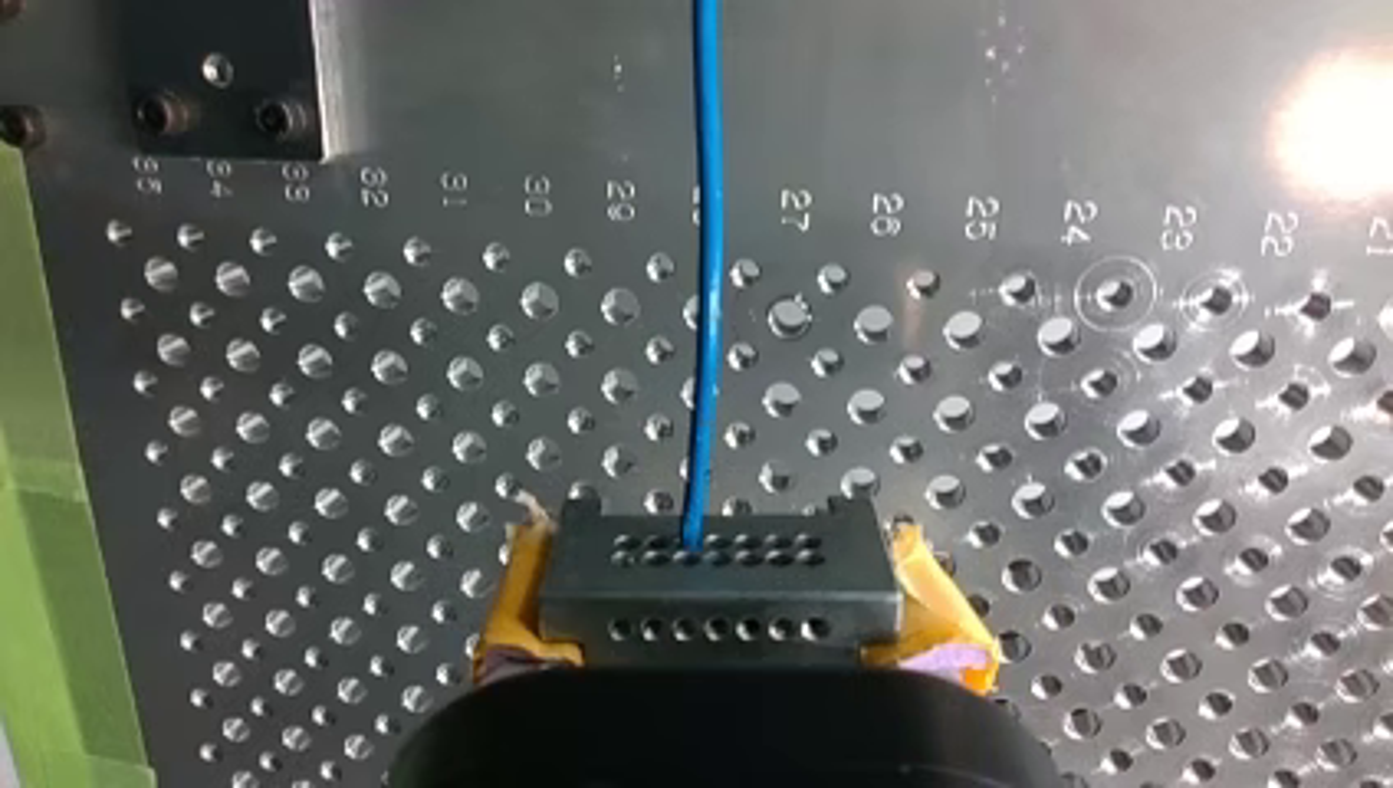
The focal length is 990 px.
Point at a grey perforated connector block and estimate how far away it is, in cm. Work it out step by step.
Pixel: (780, 599)
Edge pixels: (543, 586), (894, 581)
Apparent span = √((894 − 543)² + (586 − 581)²) = 351 px
True span ≈ 4.0 cm
Depth = focal length × true span ÷ apparent span = 990 × 4.0 ÷ 351 = 11.3 cm
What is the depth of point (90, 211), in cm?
25.0
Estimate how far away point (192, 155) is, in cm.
23.4
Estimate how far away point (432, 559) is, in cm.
26.8
